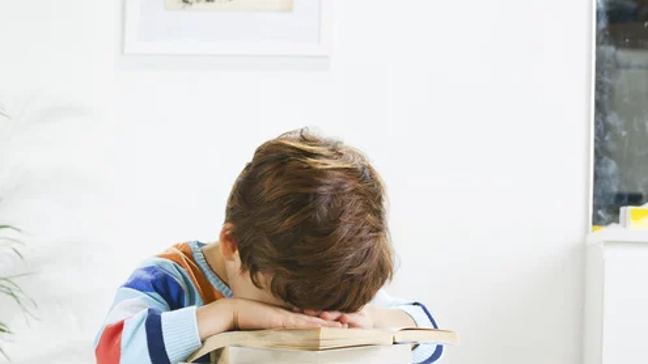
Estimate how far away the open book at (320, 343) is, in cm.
212.1
